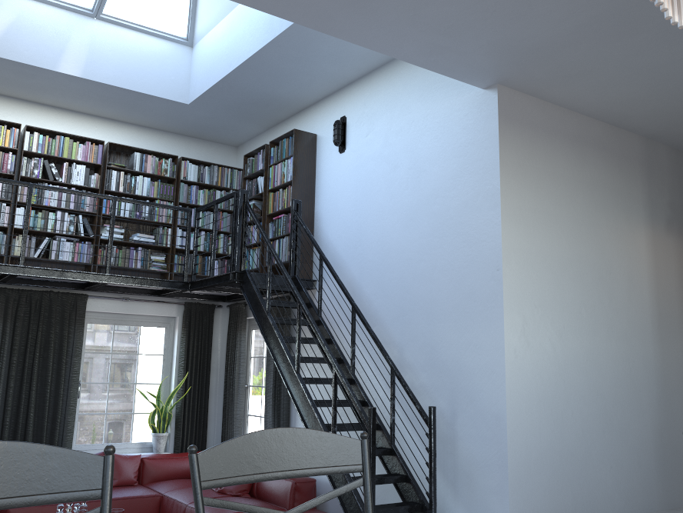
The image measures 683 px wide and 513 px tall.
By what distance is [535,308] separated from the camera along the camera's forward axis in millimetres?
5216

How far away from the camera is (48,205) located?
7388 mm

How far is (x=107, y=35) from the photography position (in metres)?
7.21

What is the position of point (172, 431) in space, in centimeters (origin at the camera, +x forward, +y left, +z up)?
(819, 202, -208)

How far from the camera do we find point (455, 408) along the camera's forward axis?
5302mm

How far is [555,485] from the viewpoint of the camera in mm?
5095

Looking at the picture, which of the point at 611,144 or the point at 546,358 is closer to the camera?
the point at 546,358

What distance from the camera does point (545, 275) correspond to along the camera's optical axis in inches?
210

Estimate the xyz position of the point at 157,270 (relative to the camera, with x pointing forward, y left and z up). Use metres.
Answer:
(8.02, 2.17, -0.16)

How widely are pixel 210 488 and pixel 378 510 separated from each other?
12.4 ft

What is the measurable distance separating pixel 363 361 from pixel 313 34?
2995 mm

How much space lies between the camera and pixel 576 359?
543 centimetres

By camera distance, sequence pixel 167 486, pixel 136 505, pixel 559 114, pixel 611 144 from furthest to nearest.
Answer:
pixel 167 486
pixel 136 505
pixel 611 144
pixel 559 114

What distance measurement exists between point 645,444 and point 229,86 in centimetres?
522

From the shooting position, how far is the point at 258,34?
6.35 meters

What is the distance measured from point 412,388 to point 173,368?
3.72 metres

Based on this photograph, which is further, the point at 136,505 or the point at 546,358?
the point at 136,505

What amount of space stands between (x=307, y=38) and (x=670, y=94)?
3081 mm

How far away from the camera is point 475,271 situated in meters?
5.29

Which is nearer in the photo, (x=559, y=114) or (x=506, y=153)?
(x=506, y=153)

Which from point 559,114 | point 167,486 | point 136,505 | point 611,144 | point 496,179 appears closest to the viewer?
point 496,179

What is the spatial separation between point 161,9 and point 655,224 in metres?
5.53

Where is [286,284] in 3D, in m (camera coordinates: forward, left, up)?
(6.89, 0.55, -0.29)
